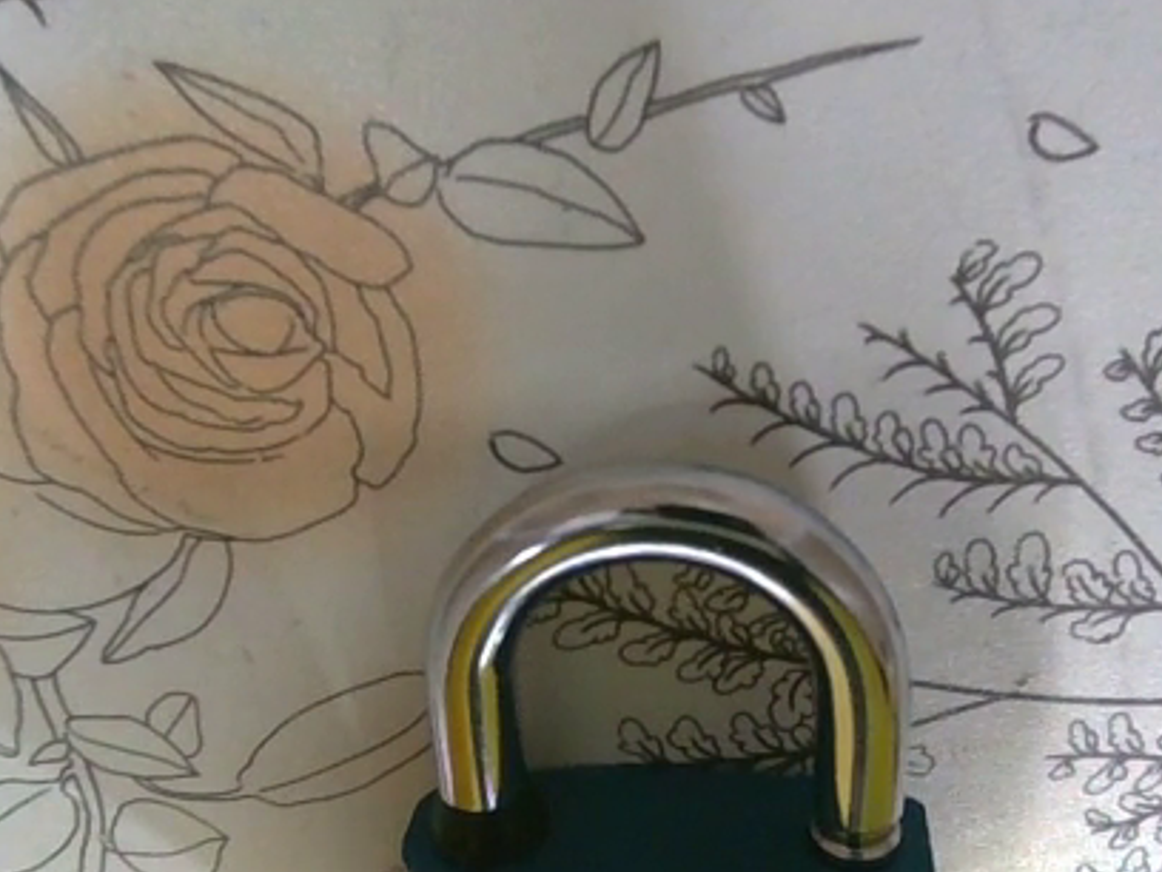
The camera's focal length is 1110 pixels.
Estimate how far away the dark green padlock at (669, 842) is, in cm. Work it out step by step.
Real size ≈ 3.9 cm
Endpoints: (405, 842), (927, 842)
Size in the image = 927 - 405 = 522 px
Distance from the camera = focal length * real size / size in the image = 1110 * 3.9 / 522 = 8.3 cm
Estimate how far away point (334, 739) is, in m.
0.084
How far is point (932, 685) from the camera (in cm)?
8.3
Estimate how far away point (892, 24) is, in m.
0.061
